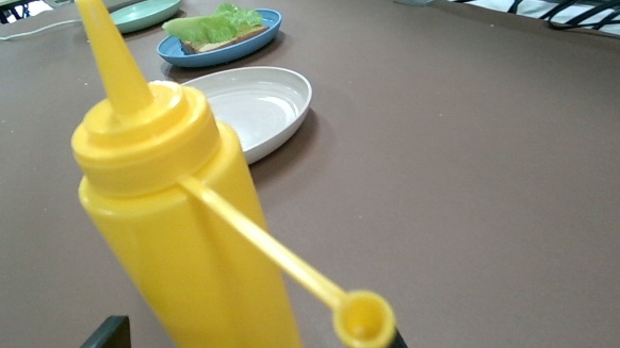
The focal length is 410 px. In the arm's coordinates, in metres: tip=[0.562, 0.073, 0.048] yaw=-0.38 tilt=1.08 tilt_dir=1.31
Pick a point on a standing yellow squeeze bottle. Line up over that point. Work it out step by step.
Standing yellow squeeze bottle: pixel (195, 272)
Going straight down, the gripper lands at: (254, 328)
Error right in the image ≈ -0.001 m
Error up in the image ≈ -0.019 m (as if seen from straight overhead; perspective puts the point's pixel above the landing spot)
Image right, in the arm's axes = (cos(yaw), sin(yaw)) = (cos(-0.38), sin(-0.38)) = (0.929, -0.371)
Image up, in the arm's axes = (-sin(yaw), cos(yaw)) = (0.371, 0.929)
Move = error right · image right + error up · image up = -0.001 · (0.929, -0.371) + (-0.019) · (0.371, 0.929) = (-0.008, -0.017) m
Target = tip + move = (0.562, 0.073) + (-0.008, -0.017) = (0.554, 0.056) m
Length of the move = √((-0.008)² + (-0.017)²) = 0.019 m
Lined up already (within 0.02 m)? 0.019 < 0.02, so yes
